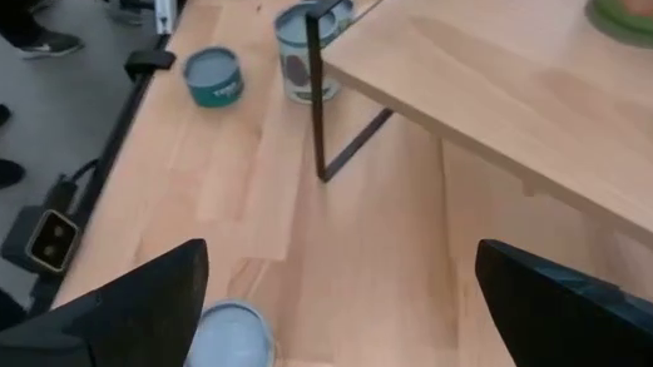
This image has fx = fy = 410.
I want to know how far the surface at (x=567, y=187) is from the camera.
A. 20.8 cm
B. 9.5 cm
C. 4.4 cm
A
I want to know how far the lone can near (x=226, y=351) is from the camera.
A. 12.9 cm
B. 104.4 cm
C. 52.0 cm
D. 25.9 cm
D
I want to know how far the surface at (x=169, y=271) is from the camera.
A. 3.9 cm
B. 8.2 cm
B
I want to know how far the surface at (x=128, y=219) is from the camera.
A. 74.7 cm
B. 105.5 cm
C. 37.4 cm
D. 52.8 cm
C
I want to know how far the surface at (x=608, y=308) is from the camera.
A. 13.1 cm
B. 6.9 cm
B
